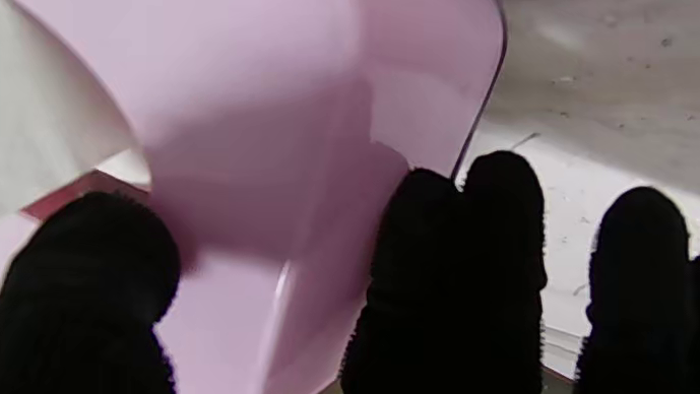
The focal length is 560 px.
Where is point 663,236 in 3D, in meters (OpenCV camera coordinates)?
(0.058, 0.007, 0.094)

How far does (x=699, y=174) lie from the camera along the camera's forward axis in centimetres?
14.7

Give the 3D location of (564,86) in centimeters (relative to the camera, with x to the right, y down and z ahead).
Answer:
(6.2, -3.2, 15.5)

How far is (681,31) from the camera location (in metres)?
0.118

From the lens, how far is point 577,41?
0.139 m

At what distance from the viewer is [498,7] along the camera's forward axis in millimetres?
146

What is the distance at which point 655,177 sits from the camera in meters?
0.160

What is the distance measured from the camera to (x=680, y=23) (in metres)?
0.117

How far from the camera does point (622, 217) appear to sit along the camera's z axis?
0.323 feet

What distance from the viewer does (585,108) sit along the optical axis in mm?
156

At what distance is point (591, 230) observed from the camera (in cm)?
20.8
